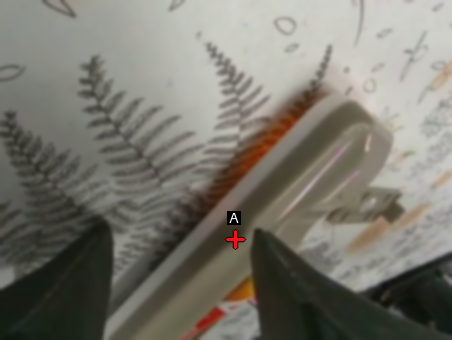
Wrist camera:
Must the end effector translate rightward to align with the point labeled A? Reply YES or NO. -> YES
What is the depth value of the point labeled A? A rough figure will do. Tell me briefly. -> Roughly 6 in from the viewpoint.
